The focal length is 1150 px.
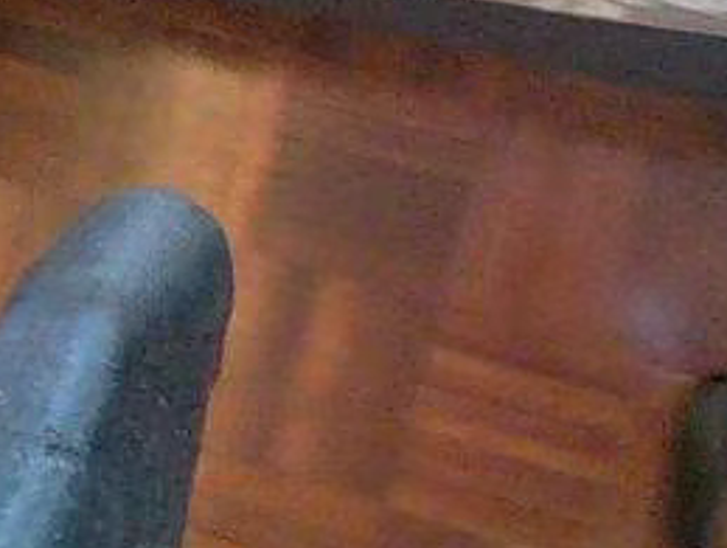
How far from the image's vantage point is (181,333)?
0.087 metres

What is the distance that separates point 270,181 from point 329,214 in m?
0.044

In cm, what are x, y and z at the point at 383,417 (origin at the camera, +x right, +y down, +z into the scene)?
(1.2, 8.9, 71.4)

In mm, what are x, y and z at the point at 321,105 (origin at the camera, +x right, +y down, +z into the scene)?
(-27, -107, 715)

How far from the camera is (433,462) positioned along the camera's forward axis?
70.8 cm

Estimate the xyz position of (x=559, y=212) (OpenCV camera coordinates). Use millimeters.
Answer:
(120, -38, 691)

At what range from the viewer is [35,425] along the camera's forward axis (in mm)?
67

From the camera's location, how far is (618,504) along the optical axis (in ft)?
2.254

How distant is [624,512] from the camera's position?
2.253 ft

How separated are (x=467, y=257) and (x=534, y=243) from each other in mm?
43

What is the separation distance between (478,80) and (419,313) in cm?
15.0

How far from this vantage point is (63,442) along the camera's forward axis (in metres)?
0.066

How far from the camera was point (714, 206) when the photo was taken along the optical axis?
2.205 feet

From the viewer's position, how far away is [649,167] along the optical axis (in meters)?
0.679

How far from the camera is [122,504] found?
0.072 metres

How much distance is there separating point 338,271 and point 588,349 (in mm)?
163

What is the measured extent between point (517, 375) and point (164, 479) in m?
0.626
